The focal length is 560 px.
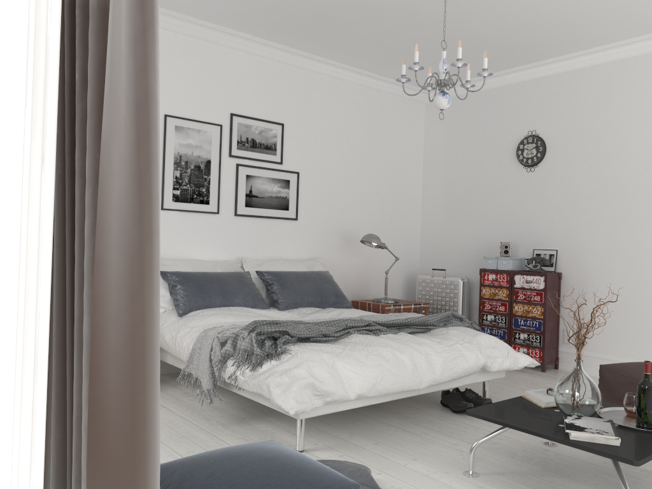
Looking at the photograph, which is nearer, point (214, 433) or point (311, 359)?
point (311, 359)

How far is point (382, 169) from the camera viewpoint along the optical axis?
21.2 ft

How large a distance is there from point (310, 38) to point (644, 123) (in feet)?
10.0

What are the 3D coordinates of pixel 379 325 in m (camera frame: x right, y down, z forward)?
(0.37, 0.56, 3.91)

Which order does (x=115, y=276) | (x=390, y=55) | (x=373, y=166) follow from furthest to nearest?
(x=373, y=166)
(x=390, y=55)
(x=115, y=276)

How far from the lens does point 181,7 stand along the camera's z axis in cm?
465

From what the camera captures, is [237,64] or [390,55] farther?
[390,55]

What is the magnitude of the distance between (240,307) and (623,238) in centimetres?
342

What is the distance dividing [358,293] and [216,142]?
230 cm

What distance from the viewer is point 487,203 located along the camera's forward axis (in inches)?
242

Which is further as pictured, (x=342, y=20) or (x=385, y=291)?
(x=385, y=291)

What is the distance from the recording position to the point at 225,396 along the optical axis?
13.3 ft

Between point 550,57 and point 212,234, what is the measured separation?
3.67 meters

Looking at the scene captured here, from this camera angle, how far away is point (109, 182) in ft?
2.26

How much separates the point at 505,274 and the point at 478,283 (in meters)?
0.60

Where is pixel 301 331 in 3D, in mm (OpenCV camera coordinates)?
(-146, 518, 3363)

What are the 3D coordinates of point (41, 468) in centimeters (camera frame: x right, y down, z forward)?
(-31, 24, 62)

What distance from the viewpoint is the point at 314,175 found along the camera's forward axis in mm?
5822

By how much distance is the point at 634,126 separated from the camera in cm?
500

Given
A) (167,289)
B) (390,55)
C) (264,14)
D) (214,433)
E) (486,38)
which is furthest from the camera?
(390,55)

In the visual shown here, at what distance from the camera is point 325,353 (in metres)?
3.10

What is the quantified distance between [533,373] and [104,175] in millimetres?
5198

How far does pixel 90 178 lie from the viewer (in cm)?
75
